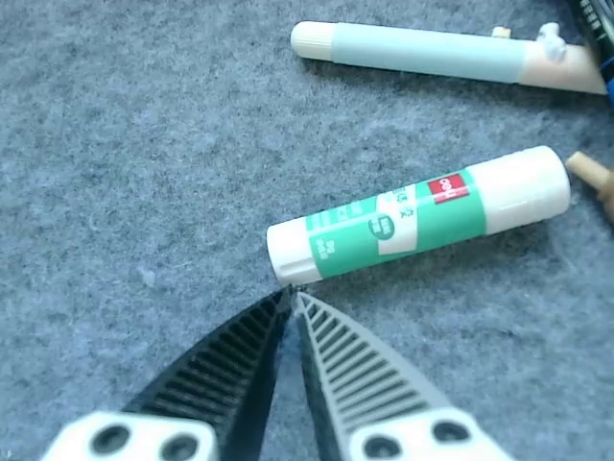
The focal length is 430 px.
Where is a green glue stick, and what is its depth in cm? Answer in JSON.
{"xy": [417, 216], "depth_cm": 13.7}
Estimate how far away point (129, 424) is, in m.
0.077
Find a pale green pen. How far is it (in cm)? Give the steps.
Pixel: (446, 55)
Edge pixels: (296, 26), (595, 61)
Size in pixels = √((595 - 296)² + (61 - 26)²) = 301 px
Physical size ≈ 10.1 cm
Distance from the camera = focal length · physical size / size in pixels = 430 · 10.1 / 301 = 14.4 cm
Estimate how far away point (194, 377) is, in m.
0.098
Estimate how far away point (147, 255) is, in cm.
16.7
